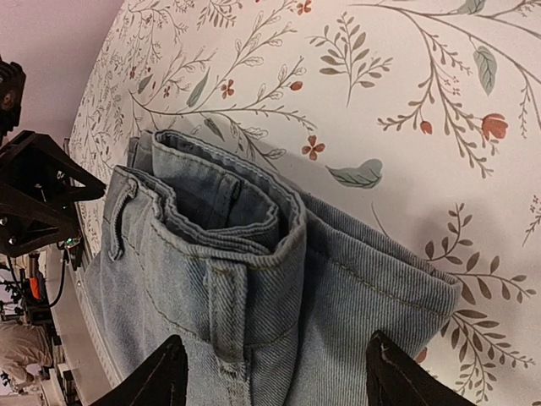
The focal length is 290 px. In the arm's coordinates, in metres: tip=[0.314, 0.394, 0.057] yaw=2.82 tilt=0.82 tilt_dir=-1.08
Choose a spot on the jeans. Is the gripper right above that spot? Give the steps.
Jeans: at (254, 280)
Going straight down, the gripper lands at: (315, 327)
Gap right in the picture ~ -0.006 m
Gap up in the picture ~ 0.025 m
Picture right, in the arm's axes = (cos(yaw), sin(yaw)) = (cos(2.82), sin(2.82)) = (-0.949, 0.316)
Picture up, in the arm's axes = (-sin(yaw), cos(yaw)) = (-0.316, -0.949)
Move = gap right * picture right + gap up * picture up = -0.006 * (-0.949, 0.316) + 0.025 * (-0.316, -0.949) = (-0.002, -0.026) m
Goal = tip + move = (0.314, 0.394) + (-0.002, -0.026) = (0.312, 0.368) m
Length of the move = sqrt((-0.002)**2 + (-0.026)**2) = 0.026 m
Lined up (within 0.02 m)? 0.026 >= 0.02, so no
